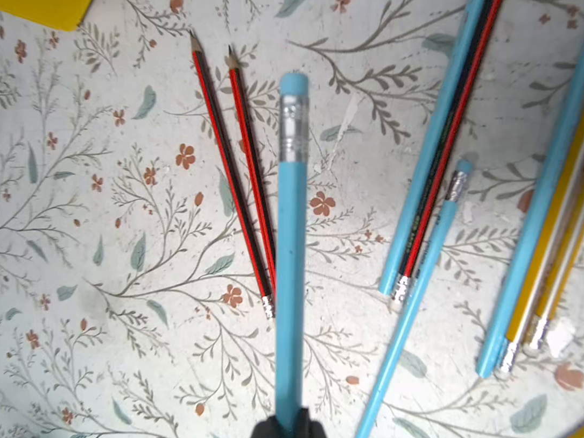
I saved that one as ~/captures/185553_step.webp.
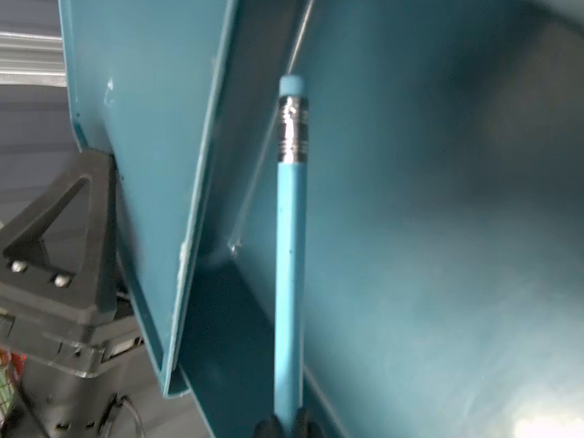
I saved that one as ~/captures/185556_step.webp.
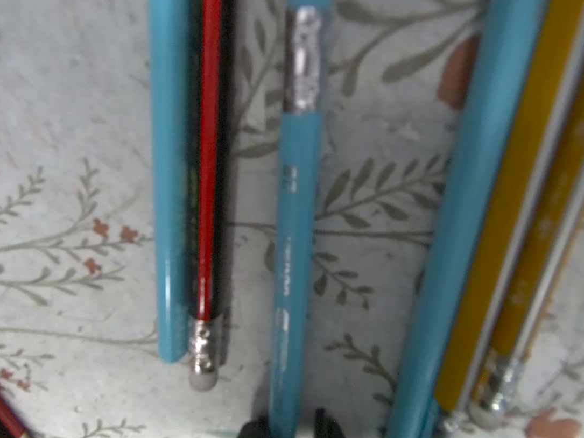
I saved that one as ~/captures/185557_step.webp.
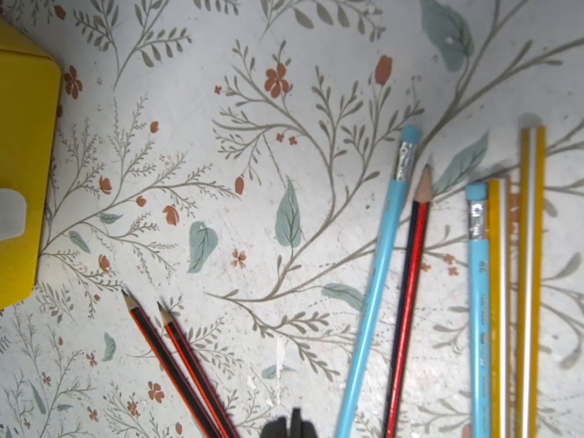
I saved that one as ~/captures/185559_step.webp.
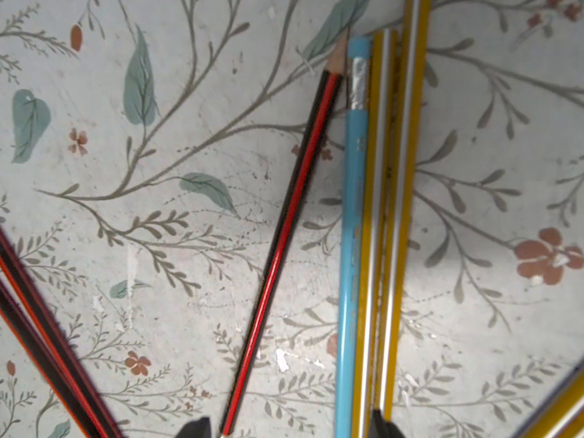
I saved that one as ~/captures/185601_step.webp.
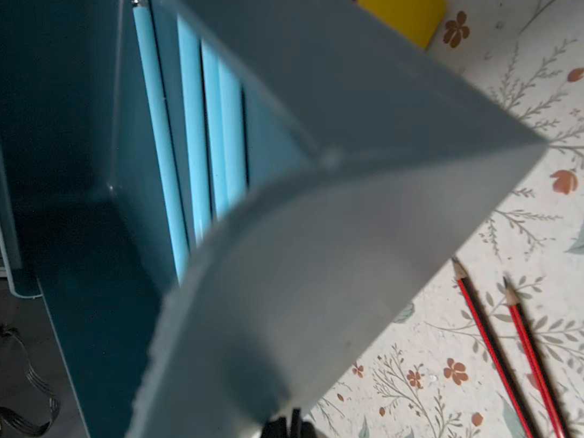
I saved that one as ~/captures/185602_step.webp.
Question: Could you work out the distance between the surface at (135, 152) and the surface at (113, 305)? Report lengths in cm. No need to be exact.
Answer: approx. 8 cm

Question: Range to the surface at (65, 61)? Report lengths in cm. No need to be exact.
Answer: approx. 18 cm

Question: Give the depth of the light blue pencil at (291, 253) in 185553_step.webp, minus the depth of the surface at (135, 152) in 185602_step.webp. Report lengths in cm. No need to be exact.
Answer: -12 cm

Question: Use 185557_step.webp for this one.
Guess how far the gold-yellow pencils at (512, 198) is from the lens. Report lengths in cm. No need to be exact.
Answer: approx. 6 cm

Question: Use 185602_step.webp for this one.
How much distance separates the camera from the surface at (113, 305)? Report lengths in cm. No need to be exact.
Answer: approx. 20 cm

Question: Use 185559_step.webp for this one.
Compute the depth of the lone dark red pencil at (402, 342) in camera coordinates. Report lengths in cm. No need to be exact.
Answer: approx. 16 cm

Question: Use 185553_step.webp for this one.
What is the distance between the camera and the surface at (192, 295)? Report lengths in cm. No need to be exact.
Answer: approx. 26 cm

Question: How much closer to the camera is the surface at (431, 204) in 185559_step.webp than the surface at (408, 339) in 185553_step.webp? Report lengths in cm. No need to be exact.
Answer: 5 cm

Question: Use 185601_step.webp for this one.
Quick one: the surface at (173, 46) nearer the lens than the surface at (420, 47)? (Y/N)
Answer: N

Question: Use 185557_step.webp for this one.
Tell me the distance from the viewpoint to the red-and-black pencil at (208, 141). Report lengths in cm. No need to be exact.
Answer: approx. 6 cm

